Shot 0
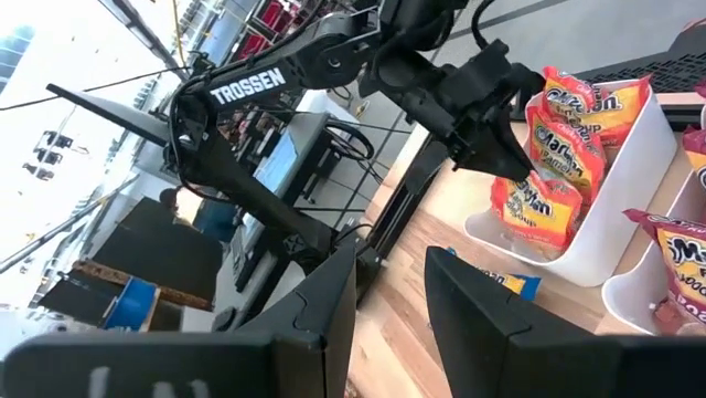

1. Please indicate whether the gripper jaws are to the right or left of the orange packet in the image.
left
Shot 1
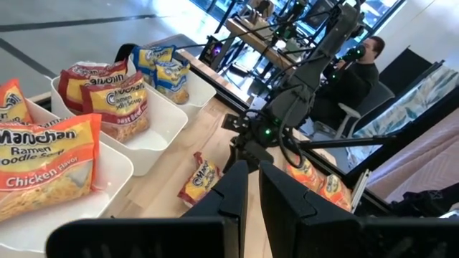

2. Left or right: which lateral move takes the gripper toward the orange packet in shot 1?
left
